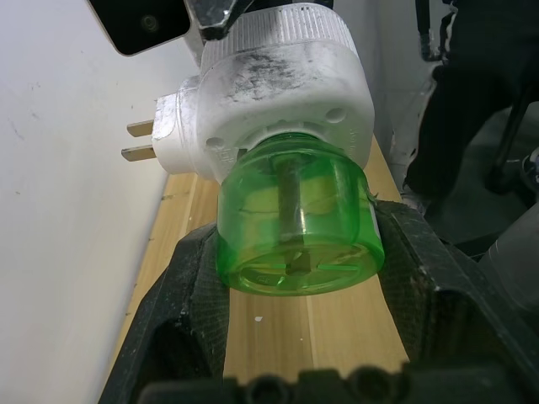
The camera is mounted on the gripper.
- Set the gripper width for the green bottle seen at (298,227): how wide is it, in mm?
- 39 mm
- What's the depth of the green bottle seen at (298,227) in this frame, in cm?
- 7.0 cm
